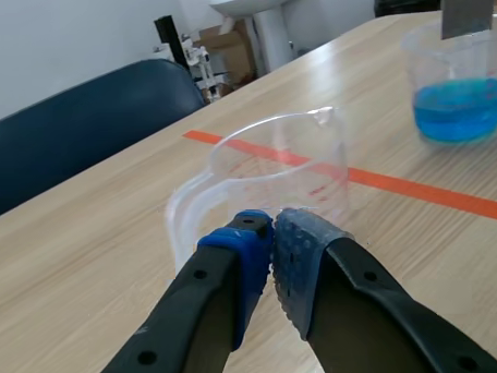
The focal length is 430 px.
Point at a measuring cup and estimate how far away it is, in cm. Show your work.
Location: (459, 74)
Edges: (463, 35), (473, 139)
Size in the image = √((473 − 463)² + (139 − 35)²) = 104 px
True size ≈ 8.9 cm
Depth = focal length × true size ÷ size in the image = 430 × 8.9 ÷ 104 = 36.8 cm
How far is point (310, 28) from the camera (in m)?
2.481
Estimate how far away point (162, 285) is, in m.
0.330
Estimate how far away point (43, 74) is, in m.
2.113
